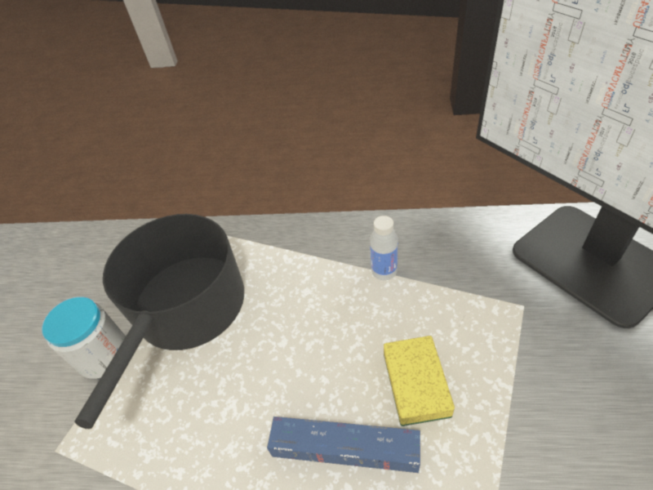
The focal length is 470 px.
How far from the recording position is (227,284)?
0.73 meters

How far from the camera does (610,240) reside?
0.74 meters

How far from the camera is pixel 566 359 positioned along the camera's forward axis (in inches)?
26.91

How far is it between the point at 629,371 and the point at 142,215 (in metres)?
1.92

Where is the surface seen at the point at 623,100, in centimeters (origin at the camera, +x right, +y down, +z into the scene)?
(38.1, -18.6, 60.3)

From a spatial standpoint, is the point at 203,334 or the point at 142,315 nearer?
the point at 142,315

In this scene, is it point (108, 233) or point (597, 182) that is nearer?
point (597, 182)

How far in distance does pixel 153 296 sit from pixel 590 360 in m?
0.71

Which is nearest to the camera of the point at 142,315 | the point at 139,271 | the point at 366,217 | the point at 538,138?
the point at 142,315

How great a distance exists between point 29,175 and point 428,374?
2.42 m

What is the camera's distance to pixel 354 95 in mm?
2536

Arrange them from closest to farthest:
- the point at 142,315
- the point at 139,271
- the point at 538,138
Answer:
1. the point at 142,315
2. the point at 538,138
3. the point at 139,271

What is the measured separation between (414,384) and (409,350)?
0.168 feet

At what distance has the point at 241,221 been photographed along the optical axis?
938mm

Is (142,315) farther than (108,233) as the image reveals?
No

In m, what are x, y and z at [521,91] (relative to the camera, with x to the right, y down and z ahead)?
(0.299, -0.235, 0.720)

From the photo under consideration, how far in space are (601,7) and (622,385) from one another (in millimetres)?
494

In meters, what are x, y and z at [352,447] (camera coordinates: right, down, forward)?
(0.033, 0.257, 0.597)

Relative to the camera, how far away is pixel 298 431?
2.023 ft

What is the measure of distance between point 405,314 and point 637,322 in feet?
1.12

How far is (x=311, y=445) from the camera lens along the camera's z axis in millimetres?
603

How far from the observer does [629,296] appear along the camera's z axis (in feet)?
2.39

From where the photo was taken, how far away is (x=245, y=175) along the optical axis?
2.19 m
